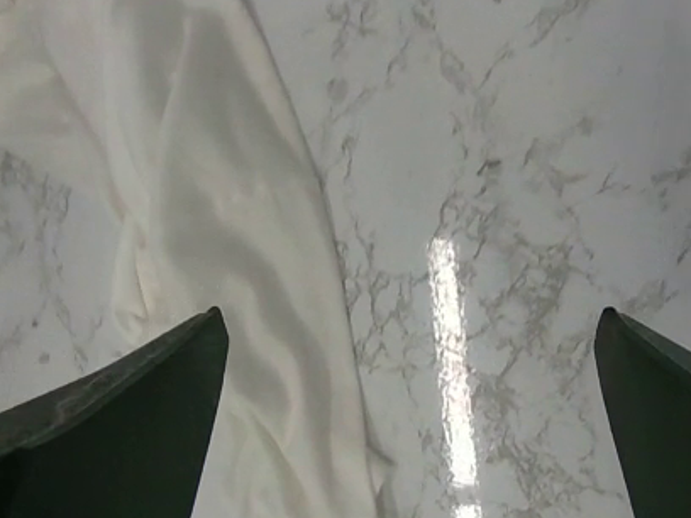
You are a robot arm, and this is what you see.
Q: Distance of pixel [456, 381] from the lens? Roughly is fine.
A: approximately 33 centimetres
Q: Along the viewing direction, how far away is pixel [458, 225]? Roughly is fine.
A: approximately 33 centimetres
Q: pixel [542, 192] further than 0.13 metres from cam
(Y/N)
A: Y
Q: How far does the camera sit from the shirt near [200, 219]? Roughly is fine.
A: approximately 37 centimetres
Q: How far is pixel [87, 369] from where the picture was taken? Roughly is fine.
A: approximately 46 centimetres
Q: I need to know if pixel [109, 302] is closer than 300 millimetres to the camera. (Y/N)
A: N
